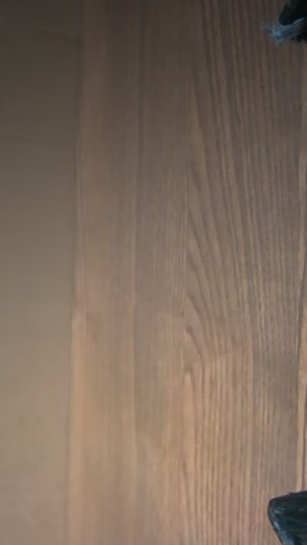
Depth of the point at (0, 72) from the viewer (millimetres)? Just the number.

565

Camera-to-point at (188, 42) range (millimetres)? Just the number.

408

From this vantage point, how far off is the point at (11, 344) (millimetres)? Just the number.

580

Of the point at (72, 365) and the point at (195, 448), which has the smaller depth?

point at (195, 448)

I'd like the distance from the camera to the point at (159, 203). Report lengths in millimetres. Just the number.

443

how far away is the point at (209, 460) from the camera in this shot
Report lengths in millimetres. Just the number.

377

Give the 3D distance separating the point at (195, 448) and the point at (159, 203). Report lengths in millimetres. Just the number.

221

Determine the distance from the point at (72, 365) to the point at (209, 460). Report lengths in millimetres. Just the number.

289

